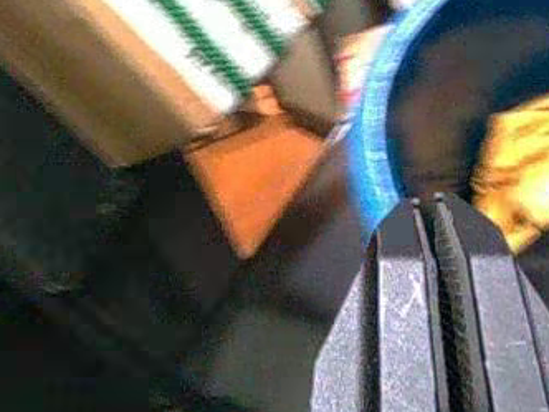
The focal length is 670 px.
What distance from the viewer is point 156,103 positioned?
0.405 metres

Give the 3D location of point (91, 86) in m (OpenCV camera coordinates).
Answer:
(-0.109, -0.073, 0.415)

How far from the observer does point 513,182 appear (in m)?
0.372

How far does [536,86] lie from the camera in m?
0.408

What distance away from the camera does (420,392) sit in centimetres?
6.9

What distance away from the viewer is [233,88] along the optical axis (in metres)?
0.429

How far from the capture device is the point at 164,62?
400 mm

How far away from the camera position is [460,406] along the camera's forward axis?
0.074 m

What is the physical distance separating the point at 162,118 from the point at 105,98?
3.8 centimetres

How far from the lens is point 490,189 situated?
39.3cm

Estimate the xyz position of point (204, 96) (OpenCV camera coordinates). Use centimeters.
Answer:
(-4.2, -6.7, 41.5)

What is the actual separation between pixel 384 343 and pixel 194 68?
0.358 meters

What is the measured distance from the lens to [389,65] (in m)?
0.319

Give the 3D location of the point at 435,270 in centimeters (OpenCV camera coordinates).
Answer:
(2.1, 0.8, 8.5)

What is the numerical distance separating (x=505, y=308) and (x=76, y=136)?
0.415 meters

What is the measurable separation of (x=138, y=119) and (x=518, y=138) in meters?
0.232
